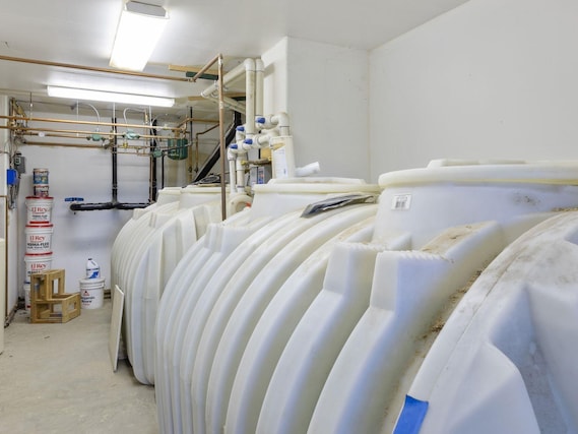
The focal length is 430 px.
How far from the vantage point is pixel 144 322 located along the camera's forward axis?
3169mm

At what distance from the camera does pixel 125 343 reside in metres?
3.63

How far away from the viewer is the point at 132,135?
19.7 ft

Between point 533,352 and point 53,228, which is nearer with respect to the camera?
point 533,352

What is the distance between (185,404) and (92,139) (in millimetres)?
5357

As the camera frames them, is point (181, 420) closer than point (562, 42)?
Yes

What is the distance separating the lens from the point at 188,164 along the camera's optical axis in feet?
24.2

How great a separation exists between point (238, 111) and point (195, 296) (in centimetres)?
330

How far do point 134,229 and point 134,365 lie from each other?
199 cm

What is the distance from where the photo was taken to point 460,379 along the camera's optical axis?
65 cm

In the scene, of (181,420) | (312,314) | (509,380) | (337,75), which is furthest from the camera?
(337,75)

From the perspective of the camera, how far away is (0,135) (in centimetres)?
533

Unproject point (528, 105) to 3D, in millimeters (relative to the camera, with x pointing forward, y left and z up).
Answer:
(2504, -1403, 654)

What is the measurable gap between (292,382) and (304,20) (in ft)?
9.37

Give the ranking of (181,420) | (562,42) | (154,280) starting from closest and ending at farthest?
(181,420) < (562,42) < (154,280)

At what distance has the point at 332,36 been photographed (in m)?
3.51

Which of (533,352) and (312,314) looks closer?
(533,352)

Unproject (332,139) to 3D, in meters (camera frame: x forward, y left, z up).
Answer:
(3.75, -0.38, 0.67)

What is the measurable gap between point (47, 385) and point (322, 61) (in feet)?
11.0

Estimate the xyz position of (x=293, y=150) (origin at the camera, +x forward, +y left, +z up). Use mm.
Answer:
(3444, -34, 523)

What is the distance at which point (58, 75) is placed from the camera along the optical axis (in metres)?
4.67

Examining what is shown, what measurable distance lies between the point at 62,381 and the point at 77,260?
11.9 ft

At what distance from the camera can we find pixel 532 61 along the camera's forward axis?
97.1 inches
